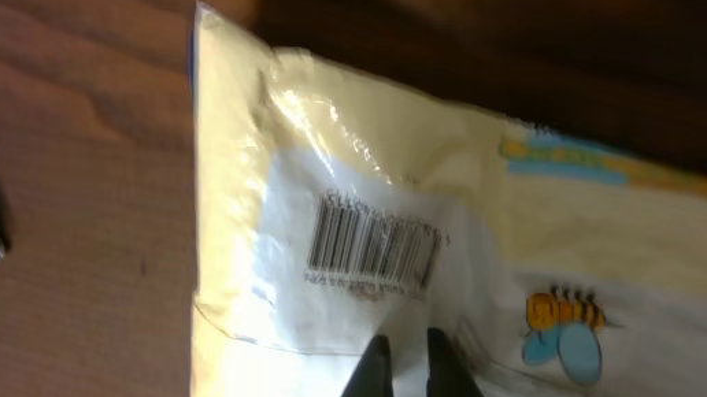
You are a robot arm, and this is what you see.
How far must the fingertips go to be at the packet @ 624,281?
About 54 mm
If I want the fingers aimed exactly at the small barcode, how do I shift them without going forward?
Left: 4 mm, up: 28 mm
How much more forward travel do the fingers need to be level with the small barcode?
About 6 mm
